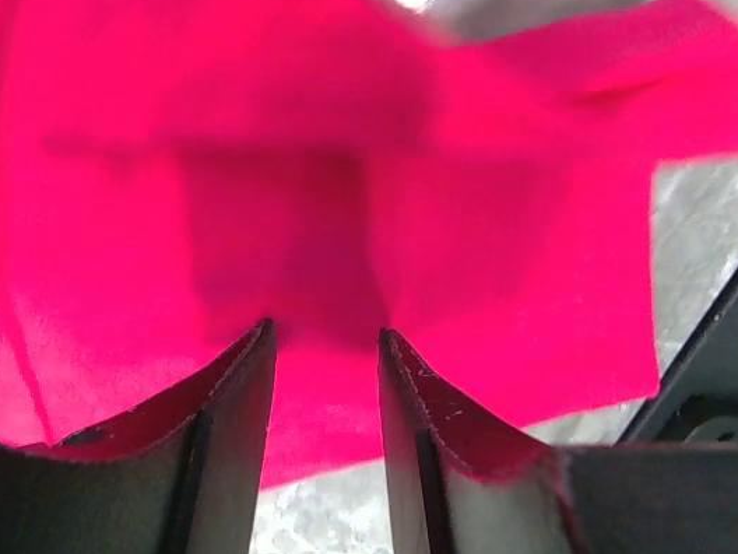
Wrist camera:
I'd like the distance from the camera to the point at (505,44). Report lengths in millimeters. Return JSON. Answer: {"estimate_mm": 119}
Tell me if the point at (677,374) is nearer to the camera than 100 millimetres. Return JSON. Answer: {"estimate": false}
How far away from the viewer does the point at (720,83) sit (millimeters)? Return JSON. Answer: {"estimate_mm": 128}
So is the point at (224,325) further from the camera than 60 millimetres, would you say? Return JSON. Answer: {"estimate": true}
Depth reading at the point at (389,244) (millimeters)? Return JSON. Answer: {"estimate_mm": 142}
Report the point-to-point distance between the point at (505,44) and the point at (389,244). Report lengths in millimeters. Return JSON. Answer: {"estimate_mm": 54}
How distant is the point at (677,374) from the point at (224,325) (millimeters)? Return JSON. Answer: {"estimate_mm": 152}
